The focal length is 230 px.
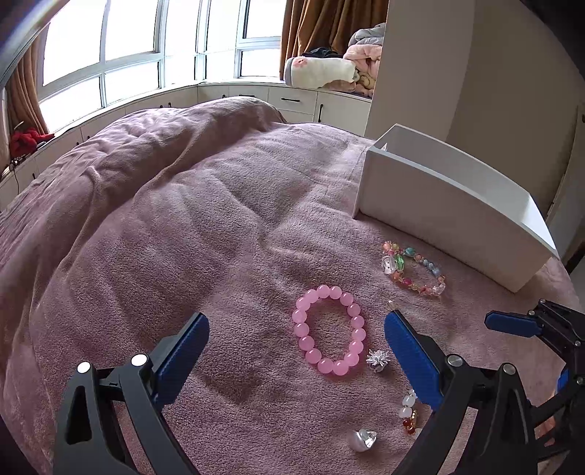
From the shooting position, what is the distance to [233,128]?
0.406 meters

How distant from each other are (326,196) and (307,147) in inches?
5.70

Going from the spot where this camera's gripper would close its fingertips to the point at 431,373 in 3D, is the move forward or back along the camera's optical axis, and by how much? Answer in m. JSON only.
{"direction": "back", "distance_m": 0.068}

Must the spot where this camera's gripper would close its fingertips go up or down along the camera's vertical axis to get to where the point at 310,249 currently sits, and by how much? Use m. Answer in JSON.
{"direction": "up", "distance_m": 0.037}

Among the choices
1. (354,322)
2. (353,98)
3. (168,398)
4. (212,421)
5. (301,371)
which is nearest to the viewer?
(168,398)

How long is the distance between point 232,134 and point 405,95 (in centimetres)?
83.0

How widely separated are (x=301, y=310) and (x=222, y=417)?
0.350 feet

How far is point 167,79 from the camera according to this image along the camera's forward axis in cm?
156.1

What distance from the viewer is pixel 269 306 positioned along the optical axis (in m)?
0.181

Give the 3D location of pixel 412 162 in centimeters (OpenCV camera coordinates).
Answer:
(12.9, -9.8, 20.8)

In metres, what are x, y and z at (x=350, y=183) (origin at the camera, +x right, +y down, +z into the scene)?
(0.088, -0.107, 0.334)

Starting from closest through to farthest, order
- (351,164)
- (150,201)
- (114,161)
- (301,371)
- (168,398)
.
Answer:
(168,398), (301,371), (150,201), (114,161), (351,164)

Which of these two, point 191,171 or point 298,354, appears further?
point 191,171

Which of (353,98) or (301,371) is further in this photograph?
(353,98)

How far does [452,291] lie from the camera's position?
0.211m

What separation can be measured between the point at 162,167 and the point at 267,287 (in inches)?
10.29

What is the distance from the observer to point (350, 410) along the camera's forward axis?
13.1 cm

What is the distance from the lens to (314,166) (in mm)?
349

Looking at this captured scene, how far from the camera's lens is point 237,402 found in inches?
5.04

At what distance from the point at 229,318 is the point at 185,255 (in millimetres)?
75

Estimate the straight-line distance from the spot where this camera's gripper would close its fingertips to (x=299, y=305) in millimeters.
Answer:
58

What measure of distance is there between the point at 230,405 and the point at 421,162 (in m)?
0.428

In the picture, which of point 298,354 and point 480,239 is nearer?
point 298,354

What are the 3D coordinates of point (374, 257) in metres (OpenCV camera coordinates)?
(0.088, 0.006, 0.239)

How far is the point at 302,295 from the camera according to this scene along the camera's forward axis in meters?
0.198

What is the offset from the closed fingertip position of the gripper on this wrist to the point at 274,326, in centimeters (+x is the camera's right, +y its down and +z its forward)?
(-1.5, 2.4, 4.0)

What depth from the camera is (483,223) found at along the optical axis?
0.188 metres
